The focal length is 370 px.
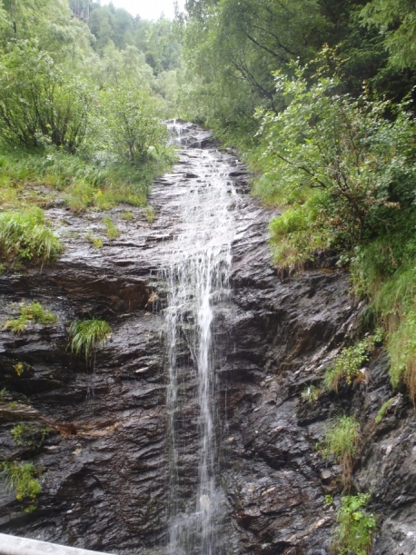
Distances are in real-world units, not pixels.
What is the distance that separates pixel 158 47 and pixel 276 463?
737 inches

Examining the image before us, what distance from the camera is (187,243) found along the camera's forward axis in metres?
7.94

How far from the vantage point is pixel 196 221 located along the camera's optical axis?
29.6ft

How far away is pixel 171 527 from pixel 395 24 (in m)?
10.9

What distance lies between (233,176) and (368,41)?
477 cm

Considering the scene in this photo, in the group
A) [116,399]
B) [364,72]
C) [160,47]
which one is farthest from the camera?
[160,47]

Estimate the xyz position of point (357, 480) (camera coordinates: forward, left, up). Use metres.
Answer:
(4.20, -1.67, -2.27)

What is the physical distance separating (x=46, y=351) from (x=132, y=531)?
2.81m

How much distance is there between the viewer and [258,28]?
994 cm

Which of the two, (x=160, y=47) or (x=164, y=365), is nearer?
(x=164, y=365)

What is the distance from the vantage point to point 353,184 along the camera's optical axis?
505 centimetres

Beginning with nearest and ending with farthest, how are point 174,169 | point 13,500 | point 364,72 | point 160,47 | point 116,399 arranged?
point 13,500 → point 116,399 → point 364,72 → point 174,169 → point 160,47

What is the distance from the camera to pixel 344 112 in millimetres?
5299

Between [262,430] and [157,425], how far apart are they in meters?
1.58

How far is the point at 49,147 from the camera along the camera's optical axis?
968 centimetres

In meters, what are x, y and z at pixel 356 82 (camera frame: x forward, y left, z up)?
(8.39, -3.34, 4.40)

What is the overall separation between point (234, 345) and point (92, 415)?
2.45 m

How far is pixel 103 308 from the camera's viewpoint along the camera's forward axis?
652 centimetres

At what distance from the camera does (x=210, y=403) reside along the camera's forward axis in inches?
231

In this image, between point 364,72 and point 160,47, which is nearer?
point 364,72

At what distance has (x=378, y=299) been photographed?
4828 millimetres

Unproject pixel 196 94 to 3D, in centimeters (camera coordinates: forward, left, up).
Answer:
(1336, 41, 657)

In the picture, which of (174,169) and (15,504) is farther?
(174,169)
